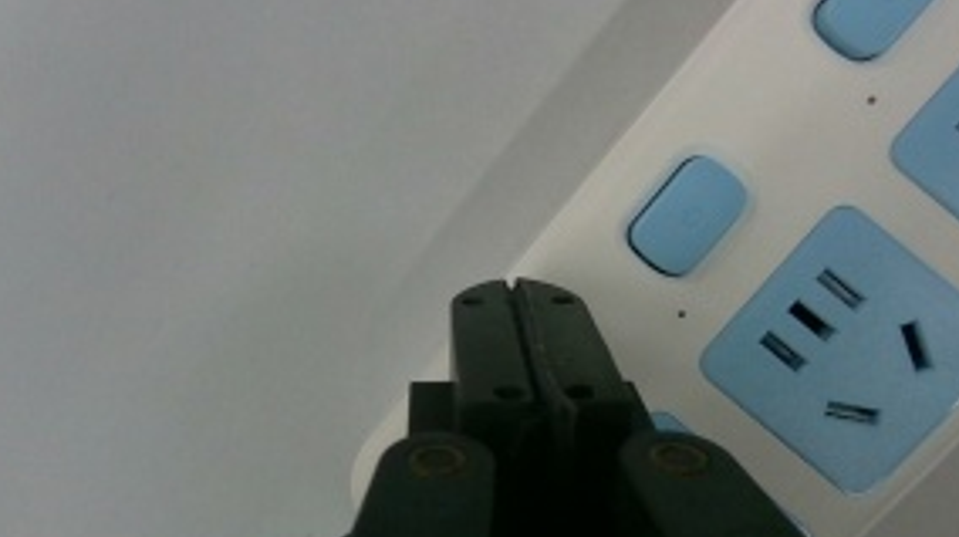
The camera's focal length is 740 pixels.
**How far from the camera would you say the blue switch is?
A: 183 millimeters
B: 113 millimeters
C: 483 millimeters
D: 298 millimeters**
B

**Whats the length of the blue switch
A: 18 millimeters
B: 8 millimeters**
A

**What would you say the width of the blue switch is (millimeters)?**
12 millimeters

